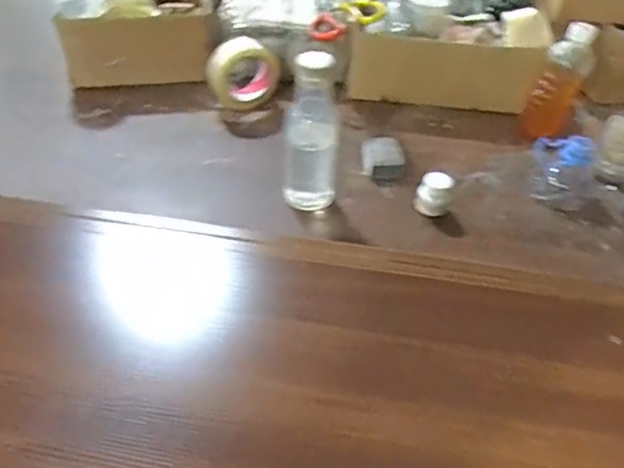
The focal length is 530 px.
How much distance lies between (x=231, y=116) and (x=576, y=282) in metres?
0.557

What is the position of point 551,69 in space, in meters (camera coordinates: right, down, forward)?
(0.349, -0.240, 0.777)

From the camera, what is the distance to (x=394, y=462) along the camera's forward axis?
430 millimetres

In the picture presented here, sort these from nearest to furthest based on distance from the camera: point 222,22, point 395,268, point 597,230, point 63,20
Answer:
point 395,268, point 597,230, point 63,20, point 222,22

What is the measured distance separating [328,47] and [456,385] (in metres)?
0.596

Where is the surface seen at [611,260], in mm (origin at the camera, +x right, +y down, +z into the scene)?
(356, 31, 642)

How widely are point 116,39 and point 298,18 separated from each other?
33.4cm

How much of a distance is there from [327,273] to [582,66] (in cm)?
50.0

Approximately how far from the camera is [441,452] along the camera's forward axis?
0.436 meters

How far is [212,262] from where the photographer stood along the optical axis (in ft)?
1.983

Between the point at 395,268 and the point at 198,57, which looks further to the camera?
the point at 198,57

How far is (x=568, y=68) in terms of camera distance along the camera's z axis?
0.762 meters

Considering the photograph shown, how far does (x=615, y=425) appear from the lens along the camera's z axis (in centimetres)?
45.3

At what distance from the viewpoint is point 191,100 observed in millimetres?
898

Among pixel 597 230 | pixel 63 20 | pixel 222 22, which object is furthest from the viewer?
pixel 222 22

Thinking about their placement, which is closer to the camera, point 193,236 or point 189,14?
point 193,236

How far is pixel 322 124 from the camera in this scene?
0.648 meters

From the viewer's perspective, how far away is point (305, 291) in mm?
545

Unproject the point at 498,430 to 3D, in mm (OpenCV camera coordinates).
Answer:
(155, 163, 450)

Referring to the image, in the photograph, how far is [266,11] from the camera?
3.106 feet

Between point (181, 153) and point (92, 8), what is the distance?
1.024 ft

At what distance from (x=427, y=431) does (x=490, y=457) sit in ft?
0.168
